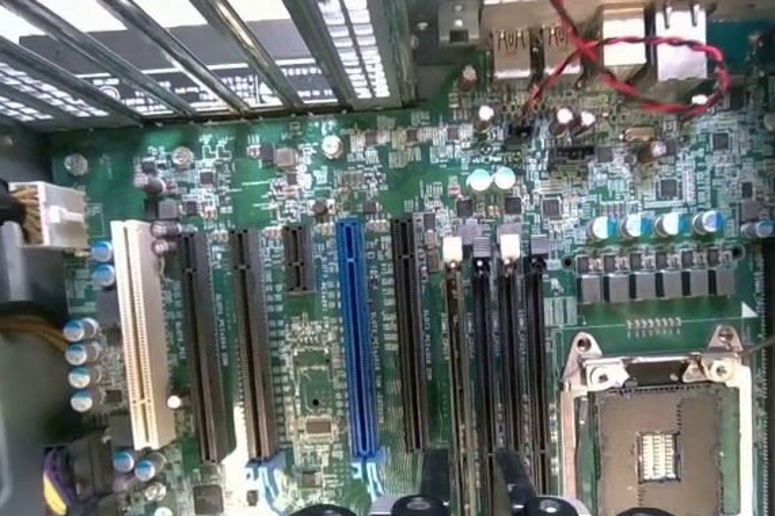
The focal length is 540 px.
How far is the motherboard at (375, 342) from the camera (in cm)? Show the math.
True size ≈ 27.2 cm
Edge pixels: (76, 380), (765, 293)
Size in pixels = sqrt((765 - 76)^2 + (380 - 293)^2) = 694 px
Depth = focal length * true size / size in pixels = 540 * 27.2 / 694 = 21.2 cm
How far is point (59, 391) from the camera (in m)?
0.208
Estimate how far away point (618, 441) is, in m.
0.213
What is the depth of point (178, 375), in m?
0.212
